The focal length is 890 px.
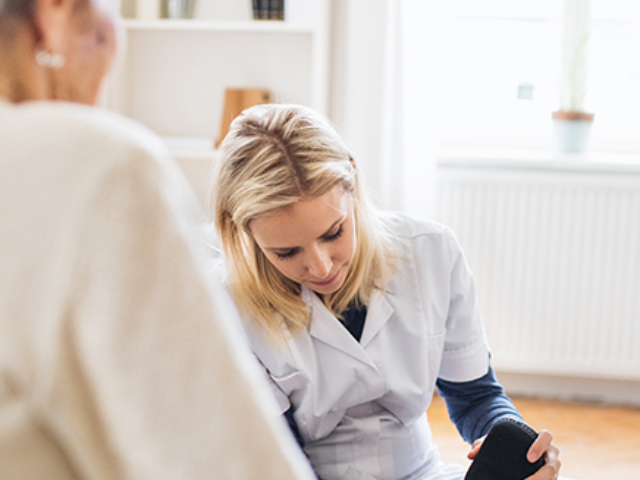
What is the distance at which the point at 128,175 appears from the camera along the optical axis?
1.61 ft

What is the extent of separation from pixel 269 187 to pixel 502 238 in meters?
1.94

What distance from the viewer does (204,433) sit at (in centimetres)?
49

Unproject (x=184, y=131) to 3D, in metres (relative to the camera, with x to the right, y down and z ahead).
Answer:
(-0.51, -0.40, 3.35)

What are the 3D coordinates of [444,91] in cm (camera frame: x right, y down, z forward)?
(43, -52, 314)

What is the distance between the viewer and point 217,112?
3.33m

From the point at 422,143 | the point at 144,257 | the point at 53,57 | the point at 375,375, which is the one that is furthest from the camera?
the point at 422,143

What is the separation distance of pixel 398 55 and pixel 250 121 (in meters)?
1.76

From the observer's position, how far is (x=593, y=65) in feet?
10.9

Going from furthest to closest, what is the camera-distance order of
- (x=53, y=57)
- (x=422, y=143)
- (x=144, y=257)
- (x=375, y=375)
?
(x=422, y=143)
(x=375, y=375)
(x=53, y=57)
(x=144, y=257)

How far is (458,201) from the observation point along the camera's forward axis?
10.3 feet

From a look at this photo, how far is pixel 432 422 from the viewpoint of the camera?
307cm

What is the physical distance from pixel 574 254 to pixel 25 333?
2809 mm

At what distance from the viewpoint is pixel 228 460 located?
0.49 meters

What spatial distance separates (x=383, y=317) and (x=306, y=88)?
1965 mm

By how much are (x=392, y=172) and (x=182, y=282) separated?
2.64 m

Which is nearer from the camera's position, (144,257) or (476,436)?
(144,257)

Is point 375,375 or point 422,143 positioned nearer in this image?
point 375,375

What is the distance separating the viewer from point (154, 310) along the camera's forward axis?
49cm

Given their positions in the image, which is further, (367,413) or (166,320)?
(367,413)

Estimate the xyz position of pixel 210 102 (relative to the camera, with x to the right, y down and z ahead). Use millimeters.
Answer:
(-404, -508, 3317)

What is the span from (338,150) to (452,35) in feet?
6.53

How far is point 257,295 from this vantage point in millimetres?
1406
